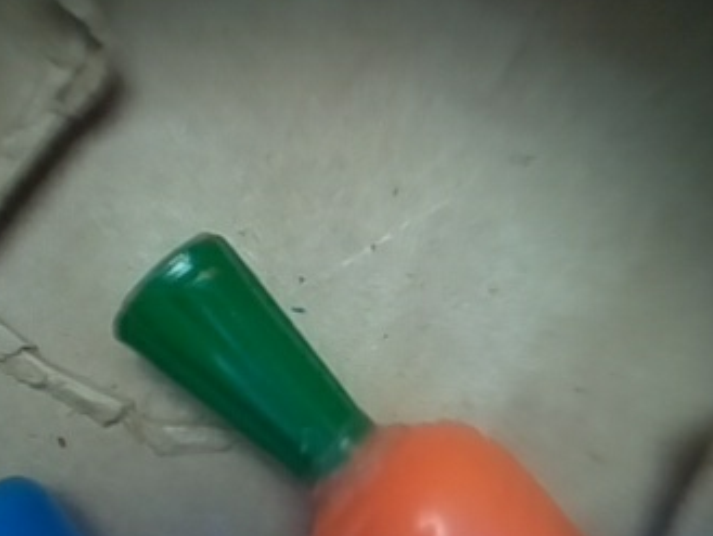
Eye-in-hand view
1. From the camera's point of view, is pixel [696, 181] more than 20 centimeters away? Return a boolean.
false
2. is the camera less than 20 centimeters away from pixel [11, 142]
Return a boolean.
true
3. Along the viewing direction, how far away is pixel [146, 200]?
about 9.9 centimeters
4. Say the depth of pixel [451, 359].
about 10.2 centimeters
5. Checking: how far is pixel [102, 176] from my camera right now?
about 9.9 centimeters
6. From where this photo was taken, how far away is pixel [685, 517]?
about 9.8 centimeters
